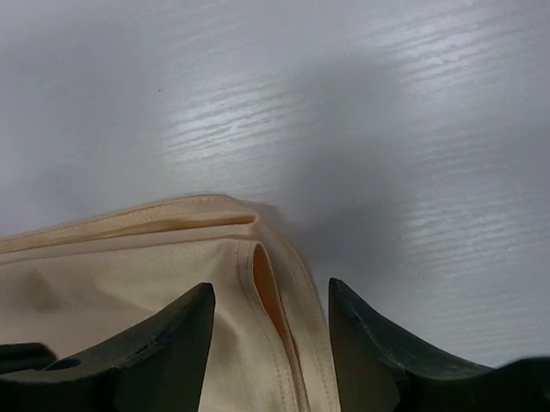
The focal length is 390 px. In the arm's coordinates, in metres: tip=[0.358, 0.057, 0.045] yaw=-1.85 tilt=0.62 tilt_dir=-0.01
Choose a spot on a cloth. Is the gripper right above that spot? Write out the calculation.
Cloth: at (67, 286)
Going straight down, the gripper lands at: (276, 278)
Offset right in the picture: about -0.100 m
Offset up in the picture: about -0.010 m
Picture right, in the arm's axes = (cos(yaw), sin(yaw)) = (cos(-1.85), sin(-1.85)) = (-0.276, -0.961)
Picture up, in the arm's axes = (-sin(yaw), cos(yaw)) = (0.961, -0.276)
Move = offset right * picture right + offset up * picture up = -0.100 * (-0.276, -0.961) + (-0.010) * (0.961, -0.276) = (0.018, 0.099) m
New position = tip + move = (0.358, 0.057) + (0.018, 0.099) = (0.376, 0.156) m
Distance to move = sqrt(0.018^2 + 0.099^2) = 0.101 m
Lined up (within 0.02 m)? 0.101 >= 0.02, so no
